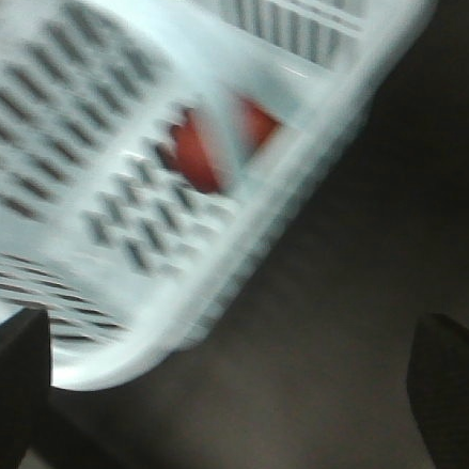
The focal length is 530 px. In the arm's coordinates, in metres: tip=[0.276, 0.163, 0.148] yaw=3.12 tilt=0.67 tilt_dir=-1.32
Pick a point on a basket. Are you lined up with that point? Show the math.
Basket: at (322, 138)
Spot straight below the gripper: (304, 360)
Offset right in the image ≈ 0.019 m
Offset up in the image ≈ 0.099 m
Image right, in the arm's axes = (cos(yaw), sin(yaw)) = (cos(3.12), sin(3.12)) = (-1.000, 0.022)
Image up, in the arm's axes = (-sin(yaw), cos(yaw)) = (-0.022, -1.000)
Move = offset right · image right + offset up · image up = 0.019 · (-1.000, 0.022) + 0.099 · (-0.022, -1.000) = (-0.021, -0.099) m
Goal = tip + move = (0.276, 0.163) + (-0.021, -0.099) = (0.255, 0.064) m
Length of the move = √((-0.021)² + (-0.099)²) = 0.101 m
Lined up (within 0.02 m)? 0.101 ≥ 0.02, so no
